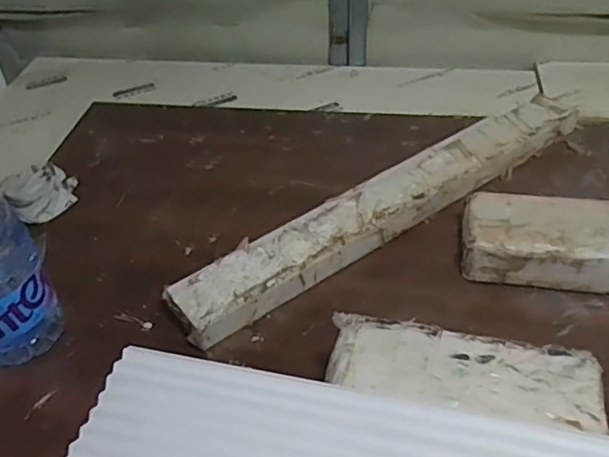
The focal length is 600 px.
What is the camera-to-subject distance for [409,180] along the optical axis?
2.714ft

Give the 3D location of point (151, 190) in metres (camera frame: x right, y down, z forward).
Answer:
(-0.231, -0.058, 0.896)

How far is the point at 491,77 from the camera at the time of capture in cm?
115.4

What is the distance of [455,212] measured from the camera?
824 mm

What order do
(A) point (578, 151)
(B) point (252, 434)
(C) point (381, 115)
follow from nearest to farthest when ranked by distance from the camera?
1. (B) point (252, 434)
2. (A) point (578, 151)
3. (C) point (381, 115)

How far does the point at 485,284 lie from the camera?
727 mm

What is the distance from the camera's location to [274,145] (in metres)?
0.974

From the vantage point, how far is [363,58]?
122.3cm

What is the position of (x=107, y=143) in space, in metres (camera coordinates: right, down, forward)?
(-0.346, -0.149, 1.036)

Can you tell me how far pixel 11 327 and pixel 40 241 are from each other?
234 millimetres

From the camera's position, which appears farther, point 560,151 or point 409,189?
point 560,151

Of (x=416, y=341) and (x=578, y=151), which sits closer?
(x=416, y=341)

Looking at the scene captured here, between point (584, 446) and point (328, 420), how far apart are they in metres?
0.188

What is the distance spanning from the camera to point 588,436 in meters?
0.455

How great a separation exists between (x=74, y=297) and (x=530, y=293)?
0.550 meters

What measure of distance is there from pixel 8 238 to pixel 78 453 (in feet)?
0.849

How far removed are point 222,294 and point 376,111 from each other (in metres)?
0.543

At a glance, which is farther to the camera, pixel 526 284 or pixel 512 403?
pixel 526 284

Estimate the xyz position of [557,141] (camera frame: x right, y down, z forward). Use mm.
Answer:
(391, -135, 944)

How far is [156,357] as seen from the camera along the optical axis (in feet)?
1.707

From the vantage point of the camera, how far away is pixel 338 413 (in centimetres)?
48.1

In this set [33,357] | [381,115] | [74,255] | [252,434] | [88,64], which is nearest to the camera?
[252,434]

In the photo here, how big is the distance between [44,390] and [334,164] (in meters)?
0.519
